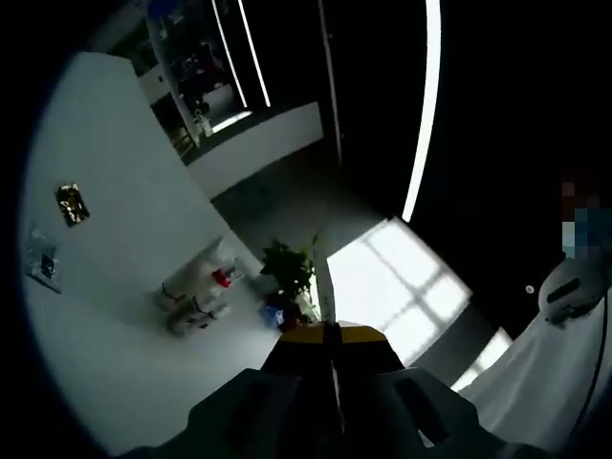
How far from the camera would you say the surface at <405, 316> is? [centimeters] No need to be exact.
217 centimeters

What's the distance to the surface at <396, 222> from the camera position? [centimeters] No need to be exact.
289 centimeters

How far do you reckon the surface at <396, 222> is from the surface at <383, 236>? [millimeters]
328 millimeters

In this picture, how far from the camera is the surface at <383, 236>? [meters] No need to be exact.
2.79 meters

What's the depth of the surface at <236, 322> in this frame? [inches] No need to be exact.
21 inches

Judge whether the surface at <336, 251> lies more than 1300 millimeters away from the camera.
yes

